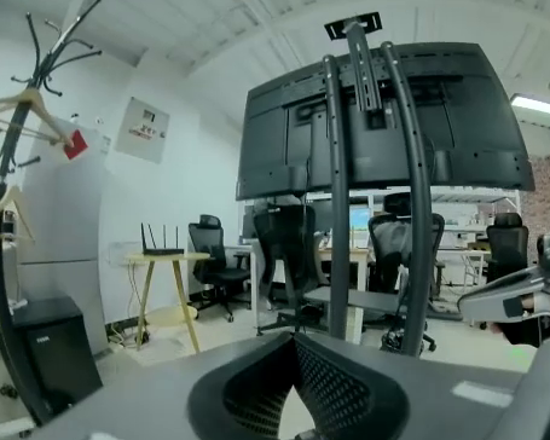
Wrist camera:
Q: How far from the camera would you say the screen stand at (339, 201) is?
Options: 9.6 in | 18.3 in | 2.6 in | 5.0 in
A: 18.3 in
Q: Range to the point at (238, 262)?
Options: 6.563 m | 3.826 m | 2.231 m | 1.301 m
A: 2.231 m
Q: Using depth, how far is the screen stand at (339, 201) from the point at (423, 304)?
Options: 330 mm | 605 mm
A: 330 mm
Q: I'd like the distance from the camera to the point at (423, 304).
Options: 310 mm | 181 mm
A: 310 mm
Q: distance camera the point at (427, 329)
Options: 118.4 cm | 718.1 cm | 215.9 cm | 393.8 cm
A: 118.4 cm
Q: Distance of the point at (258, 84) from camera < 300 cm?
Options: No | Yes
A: Yes
